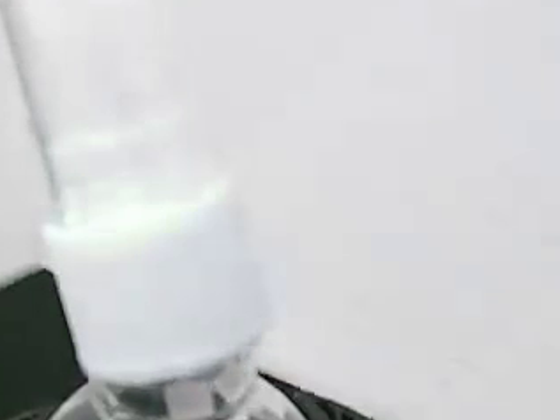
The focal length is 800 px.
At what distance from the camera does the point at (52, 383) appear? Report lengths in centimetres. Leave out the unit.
37.1
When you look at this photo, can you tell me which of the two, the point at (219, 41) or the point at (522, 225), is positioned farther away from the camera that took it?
point at (219, 41)
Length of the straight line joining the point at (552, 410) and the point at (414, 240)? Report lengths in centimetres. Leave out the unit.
9.4
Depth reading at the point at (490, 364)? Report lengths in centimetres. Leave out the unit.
36.4
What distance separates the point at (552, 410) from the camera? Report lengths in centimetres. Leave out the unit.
35.0
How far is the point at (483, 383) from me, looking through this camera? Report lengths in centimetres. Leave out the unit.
36.7
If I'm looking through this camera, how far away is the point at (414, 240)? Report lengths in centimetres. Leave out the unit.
37.0
